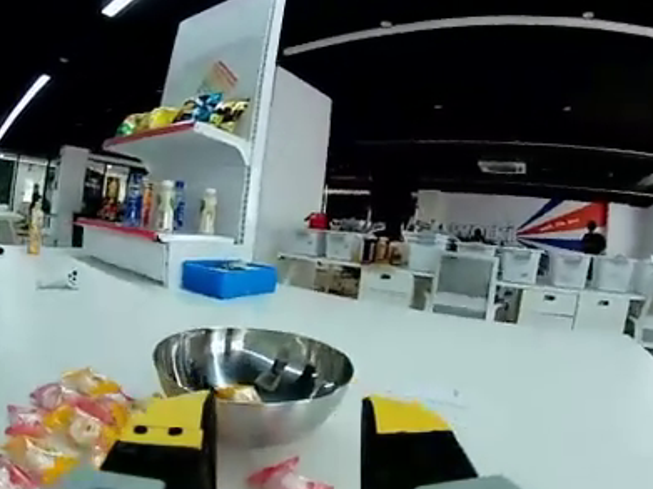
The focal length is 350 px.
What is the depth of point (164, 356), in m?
0.328
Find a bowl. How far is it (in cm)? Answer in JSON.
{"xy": [298, 373], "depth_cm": 36.0}
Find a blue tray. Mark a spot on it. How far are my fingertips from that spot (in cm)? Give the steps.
Where the fingertips would meet: at (326, 372), depth ≈ 12.8 cm
Blue tray: at (216, 277), depth ≈ 99.2 cm
Forward = object depth - fingertip depth = 99.2 - 12.8 = 86.4 cm
Right of the fingertips ≈ -24.5 cm
Down from the fingertips ≈ 8.7 cm
Total distance = sqrt(forward^2 + right^2 + down^2) = sqrt(86.4^2 + (-24.5)^2 + 8.7^2) = 90.2 cm
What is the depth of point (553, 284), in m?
1.826
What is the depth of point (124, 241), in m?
1.186
